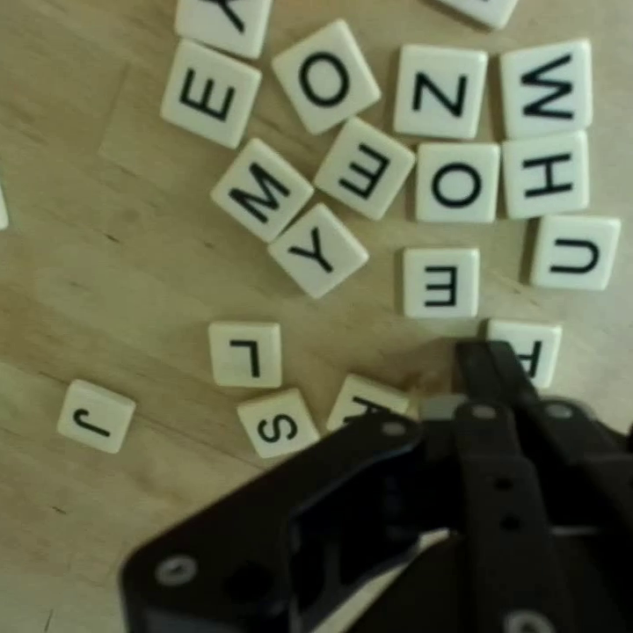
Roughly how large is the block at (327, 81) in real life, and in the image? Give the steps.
True span ≈ 1.9 cm
Edges: (305, 39), (347, 117)
Apparent span = sqrt((347 - 305)^2 + (117 - 39)^2) = 89 px
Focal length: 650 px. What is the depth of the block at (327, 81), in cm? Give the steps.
Distance from the camera = focal length * true span / apparent span = 650 * 1.9 / 89 = 13.9 cm
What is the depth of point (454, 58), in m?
0.140
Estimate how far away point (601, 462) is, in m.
0.102
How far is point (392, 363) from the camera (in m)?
0.177
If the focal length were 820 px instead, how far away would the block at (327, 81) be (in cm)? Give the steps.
Distance from the camera = focal length * true span / apparent span = 820 * 1.9 / 89 = 17.5 cm
